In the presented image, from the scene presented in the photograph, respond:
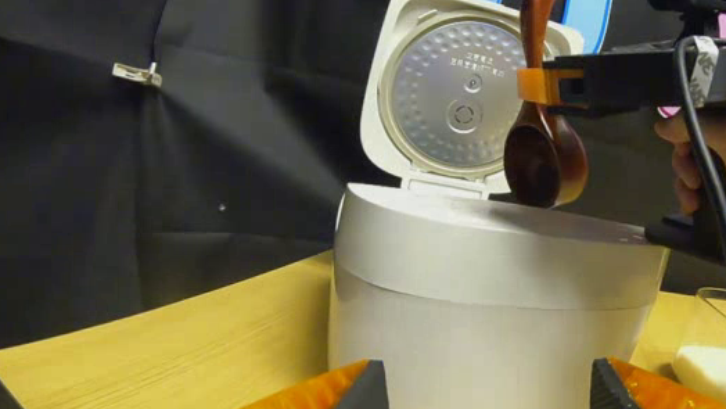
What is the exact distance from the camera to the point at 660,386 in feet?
0.33

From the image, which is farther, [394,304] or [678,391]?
[394,304]

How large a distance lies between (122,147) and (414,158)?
1.680 ft

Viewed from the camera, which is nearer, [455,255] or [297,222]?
[455,255]

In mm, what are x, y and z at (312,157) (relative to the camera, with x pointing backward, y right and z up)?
(-819, -96, 96)

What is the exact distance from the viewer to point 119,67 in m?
0.61

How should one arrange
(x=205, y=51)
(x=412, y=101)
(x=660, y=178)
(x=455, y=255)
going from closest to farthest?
(x=455, y=255) → (x=412, y=101) → (x=660, y=178) → (x=205, y=51)

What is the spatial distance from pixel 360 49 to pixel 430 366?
0.62 metres

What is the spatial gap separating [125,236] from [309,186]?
0.36 m

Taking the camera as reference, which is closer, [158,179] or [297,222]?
[158,179]

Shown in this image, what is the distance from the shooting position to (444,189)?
0.51 metres

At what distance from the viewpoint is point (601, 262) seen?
0.739ft

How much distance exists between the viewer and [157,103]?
721mm

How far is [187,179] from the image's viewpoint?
0.78m

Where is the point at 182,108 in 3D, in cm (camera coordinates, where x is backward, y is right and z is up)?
(-74.7, -33.8, 18.2)

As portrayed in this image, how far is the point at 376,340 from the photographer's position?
0.25 m

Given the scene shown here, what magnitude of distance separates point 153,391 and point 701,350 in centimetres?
46.4

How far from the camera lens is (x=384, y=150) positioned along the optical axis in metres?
0.49

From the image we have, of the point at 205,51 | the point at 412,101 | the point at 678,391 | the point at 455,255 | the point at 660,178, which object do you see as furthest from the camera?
the point at 205,51

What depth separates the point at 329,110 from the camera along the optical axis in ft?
2.52

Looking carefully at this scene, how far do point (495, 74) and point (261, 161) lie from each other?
19.49 inches

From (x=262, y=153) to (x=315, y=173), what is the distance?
0.356ft

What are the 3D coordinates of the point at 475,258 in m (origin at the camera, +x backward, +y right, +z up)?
(-0.223, 0.057, -0.032)
